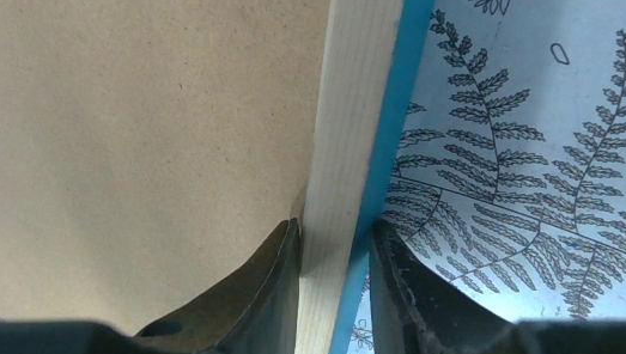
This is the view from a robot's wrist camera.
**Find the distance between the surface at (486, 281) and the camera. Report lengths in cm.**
About 14.1 cm from the camera.

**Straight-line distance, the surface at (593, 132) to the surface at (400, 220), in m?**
Just about 0.057 m.

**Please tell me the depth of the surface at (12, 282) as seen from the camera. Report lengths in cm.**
Its depth is about 31.0 cm.

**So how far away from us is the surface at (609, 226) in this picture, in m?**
I'd say 0.114 m.

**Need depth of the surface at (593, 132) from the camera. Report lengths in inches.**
4.1 in.

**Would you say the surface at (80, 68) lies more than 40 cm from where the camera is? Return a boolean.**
false

